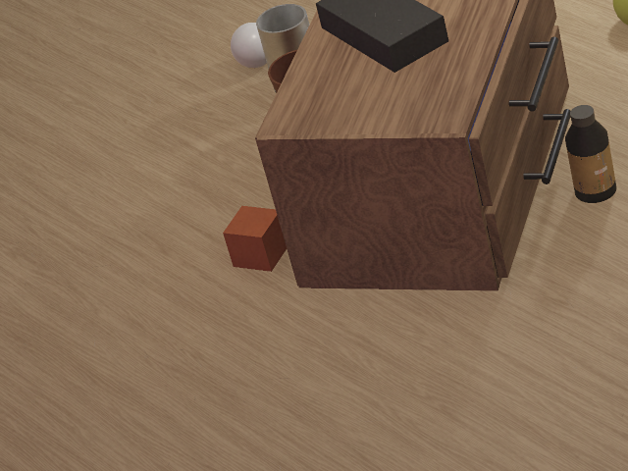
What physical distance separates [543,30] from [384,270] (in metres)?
0.397

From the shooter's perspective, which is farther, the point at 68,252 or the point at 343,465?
the point at 68,252

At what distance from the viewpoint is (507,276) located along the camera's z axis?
2740 mm

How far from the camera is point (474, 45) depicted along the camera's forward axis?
108.29 inches

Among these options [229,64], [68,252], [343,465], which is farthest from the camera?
[229,64]

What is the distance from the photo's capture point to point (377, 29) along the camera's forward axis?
9.033 ft

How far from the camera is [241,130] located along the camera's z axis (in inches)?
123.71

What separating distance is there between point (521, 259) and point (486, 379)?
22.1 centimetres

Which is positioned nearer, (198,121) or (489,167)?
(489,167)

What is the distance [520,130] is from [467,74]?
0.455 feet

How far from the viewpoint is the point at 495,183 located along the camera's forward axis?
2682 millimetres

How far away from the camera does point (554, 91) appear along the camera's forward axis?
116.49 inches

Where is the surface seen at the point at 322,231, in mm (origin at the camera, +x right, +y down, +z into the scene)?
(10, -5, 2758)

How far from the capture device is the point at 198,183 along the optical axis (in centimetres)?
306.4

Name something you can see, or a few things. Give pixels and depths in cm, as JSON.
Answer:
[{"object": "box", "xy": [385, 28], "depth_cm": 275.1}, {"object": "ball", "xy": [247, 46], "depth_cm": 322.0}]

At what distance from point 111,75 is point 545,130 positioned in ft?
2.461

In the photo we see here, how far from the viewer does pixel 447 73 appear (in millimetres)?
2715

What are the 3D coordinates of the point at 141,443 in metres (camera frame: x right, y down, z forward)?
(-0.207, 0.249, 2.662)
